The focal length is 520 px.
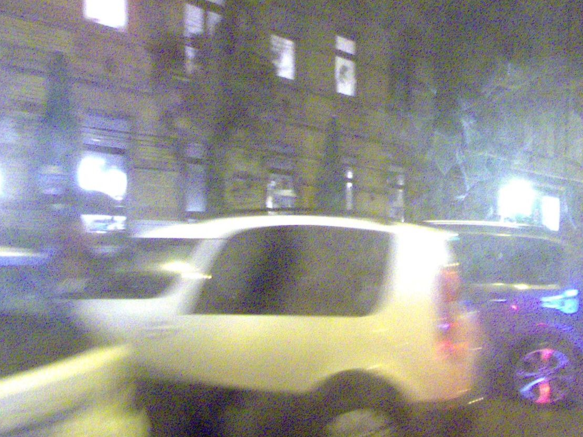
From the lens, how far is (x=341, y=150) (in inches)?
615

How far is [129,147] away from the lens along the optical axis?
1184 centimetres

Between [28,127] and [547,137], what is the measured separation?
69.5ft

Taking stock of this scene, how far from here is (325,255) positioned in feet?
10.7

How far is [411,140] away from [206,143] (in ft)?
23.5

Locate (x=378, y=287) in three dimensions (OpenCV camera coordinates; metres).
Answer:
(0.51, 0.39, 3.00)

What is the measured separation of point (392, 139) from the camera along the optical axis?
1677cm

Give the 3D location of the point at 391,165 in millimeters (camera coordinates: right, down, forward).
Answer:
(3291, -1669, 17134)

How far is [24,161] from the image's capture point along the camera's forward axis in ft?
34.2

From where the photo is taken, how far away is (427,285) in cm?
305

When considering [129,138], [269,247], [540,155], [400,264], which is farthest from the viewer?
[540,155]

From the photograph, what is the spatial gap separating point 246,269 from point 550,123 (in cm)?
2438

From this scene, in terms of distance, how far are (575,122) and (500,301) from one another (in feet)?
78.3

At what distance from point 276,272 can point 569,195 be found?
24.7m

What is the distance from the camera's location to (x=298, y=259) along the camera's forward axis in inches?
131

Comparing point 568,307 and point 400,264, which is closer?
point 400,264

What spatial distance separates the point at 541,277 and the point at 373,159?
39.2 feet

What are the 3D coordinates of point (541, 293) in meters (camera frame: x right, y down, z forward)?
(2.32, 0.67, 4.70)

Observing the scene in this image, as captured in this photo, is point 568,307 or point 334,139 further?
point 334,139

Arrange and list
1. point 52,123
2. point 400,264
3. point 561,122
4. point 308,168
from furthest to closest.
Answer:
1. point 561,122
2. point 308,168
3. point 52,123
4. point 400,264

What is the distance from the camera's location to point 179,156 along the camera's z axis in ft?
40.9

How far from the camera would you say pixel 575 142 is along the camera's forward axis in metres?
24.8

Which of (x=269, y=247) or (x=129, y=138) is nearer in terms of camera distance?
(x=269, y=247)
